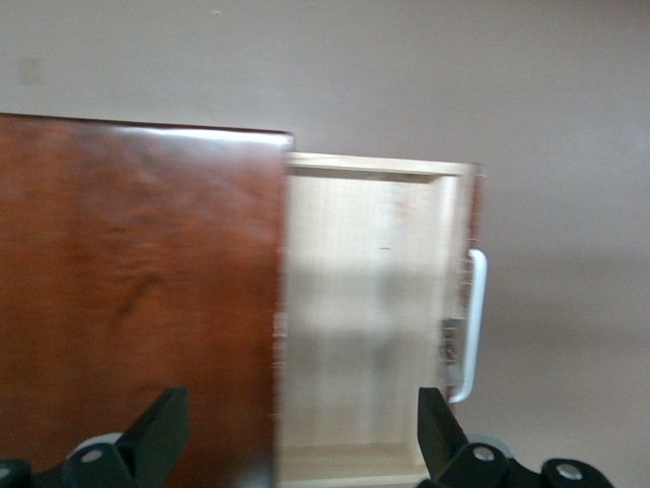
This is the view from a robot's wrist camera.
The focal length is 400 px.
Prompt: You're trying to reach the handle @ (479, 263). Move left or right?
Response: Right, as far as I can tell.

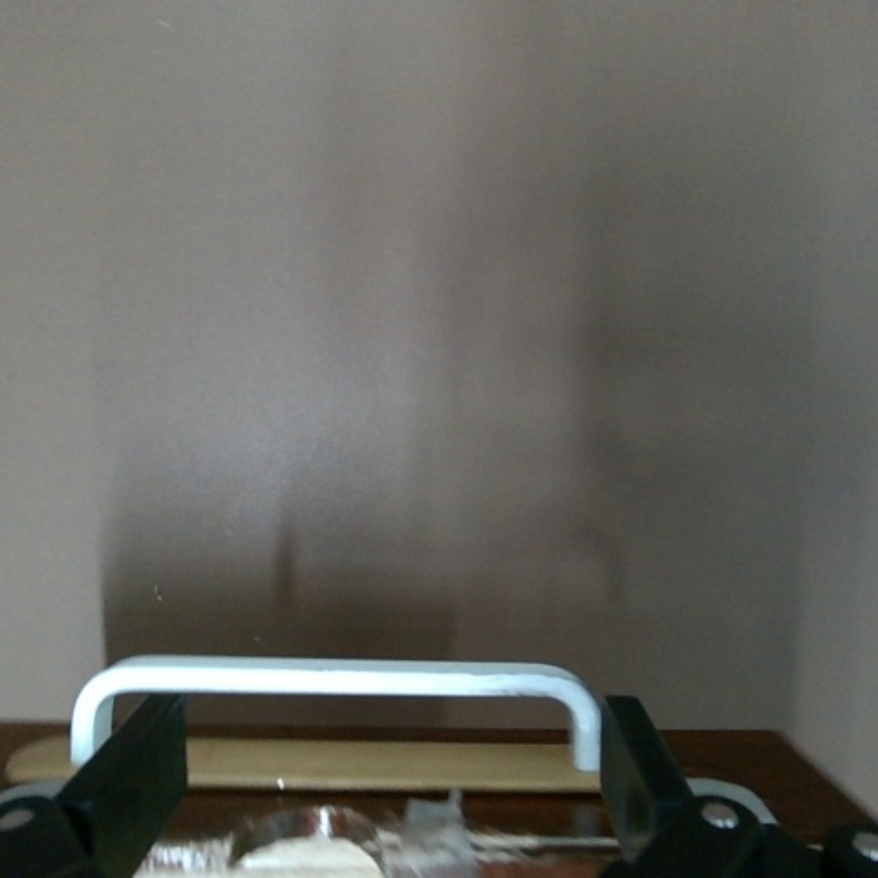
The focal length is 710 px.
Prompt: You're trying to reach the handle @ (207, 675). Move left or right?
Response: Left, as far as I can tell.

